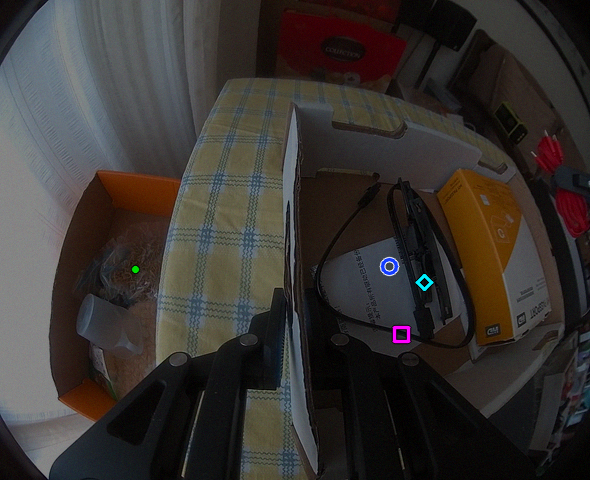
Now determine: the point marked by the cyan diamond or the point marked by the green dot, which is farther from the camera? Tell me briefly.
The point marked by the green dot is further.
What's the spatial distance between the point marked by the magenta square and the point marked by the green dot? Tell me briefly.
11.5 inches
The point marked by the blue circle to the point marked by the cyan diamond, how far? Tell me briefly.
It's about 1.1 inches.
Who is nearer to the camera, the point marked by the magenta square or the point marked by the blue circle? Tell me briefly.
The point marked by the magenta square is nearer.
